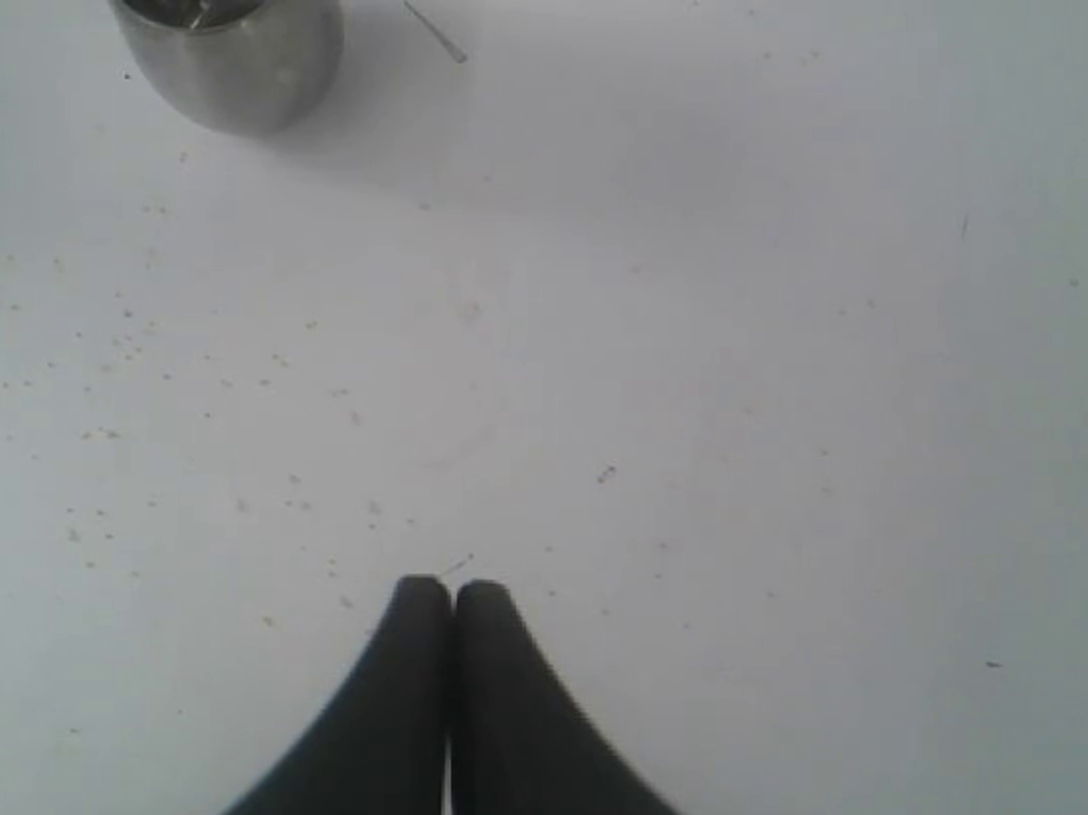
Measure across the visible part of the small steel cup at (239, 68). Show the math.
Real size ≈ 7.4 cm
Edges: (141, 68), (335, 68)
Apparent size = 335 - 141 = 194 px
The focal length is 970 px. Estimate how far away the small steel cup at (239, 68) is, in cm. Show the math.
Distance = focal length * real size / apparent size = 970 * 7.4 / 194 = 37.0 cm
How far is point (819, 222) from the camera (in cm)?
38.3
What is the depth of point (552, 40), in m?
0.408
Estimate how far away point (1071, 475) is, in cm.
35.5
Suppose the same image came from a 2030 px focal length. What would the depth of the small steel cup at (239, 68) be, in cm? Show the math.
Distance = focal length * real size / apparent size = 2030 * 7.4 / 194 = 77.4 cm
